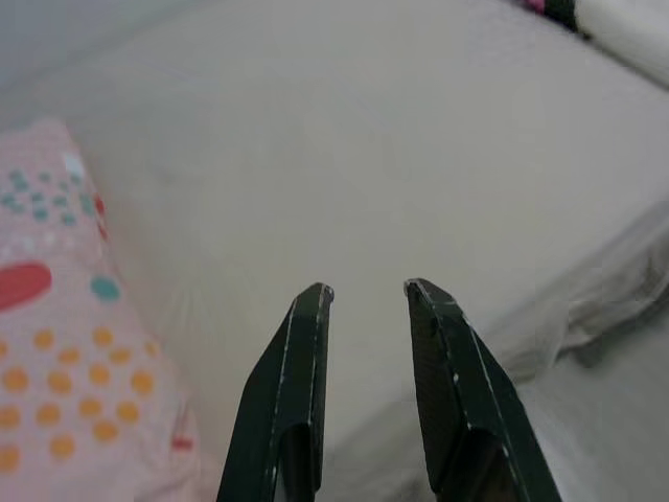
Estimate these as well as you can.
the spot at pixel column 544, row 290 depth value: 393 mm
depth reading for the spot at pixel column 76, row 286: 324 mm
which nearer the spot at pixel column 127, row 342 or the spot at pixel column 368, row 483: the spot at pixel column 127, row 342
